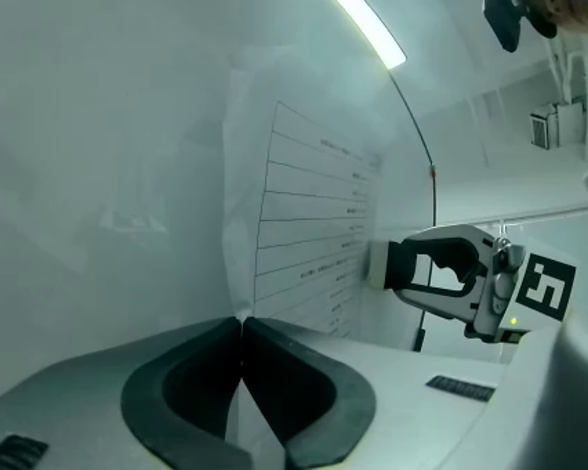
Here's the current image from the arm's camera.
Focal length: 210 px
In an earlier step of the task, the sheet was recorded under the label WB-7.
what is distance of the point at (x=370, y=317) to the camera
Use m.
0.282 m
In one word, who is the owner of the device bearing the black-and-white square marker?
Unknown
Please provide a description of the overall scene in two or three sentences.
The view shows a pale, largely white setting, with dark gripper jaws in the lower foreground and a sheet bearing ruled lines and faint text beyond them. At the right is another gripper-like device carrying a black-and-white square marker. A bright strip of light is visible near the top.
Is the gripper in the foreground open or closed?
The tips of the gripper appear to be together, so it is closed.
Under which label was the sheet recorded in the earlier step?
The sheet was recorded under the label WB-7.
